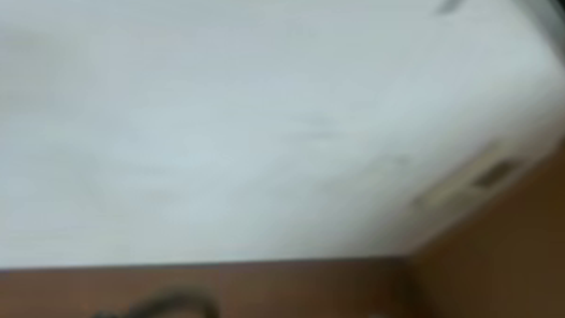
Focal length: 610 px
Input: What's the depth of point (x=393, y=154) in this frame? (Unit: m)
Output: Maybe 0.617 m.
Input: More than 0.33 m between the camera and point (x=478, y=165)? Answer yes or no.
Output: Yes.
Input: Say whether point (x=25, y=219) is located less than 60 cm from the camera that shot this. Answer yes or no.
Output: Yes.
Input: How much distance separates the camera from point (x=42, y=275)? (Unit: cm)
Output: Depth: 44.9 cm.
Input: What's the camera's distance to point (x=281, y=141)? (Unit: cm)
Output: It's 47.9 cm away.
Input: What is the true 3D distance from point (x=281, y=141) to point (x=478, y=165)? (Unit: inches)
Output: 15.0 in
